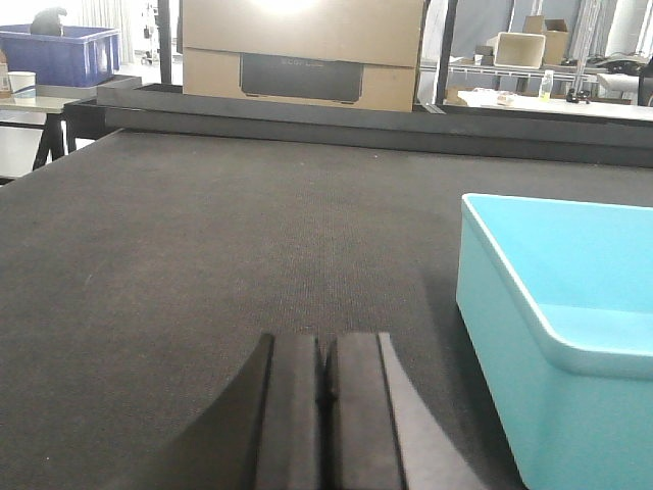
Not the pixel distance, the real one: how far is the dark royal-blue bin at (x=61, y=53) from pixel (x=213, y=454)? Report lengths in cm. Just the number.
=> 164
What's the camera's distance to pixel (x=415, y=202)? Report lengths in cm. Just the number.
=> 72
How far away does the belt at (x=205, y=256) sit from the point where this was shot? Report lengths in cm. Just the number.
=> 51
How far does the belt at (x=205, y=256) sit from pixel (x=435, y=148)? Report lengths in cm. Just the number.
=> 64
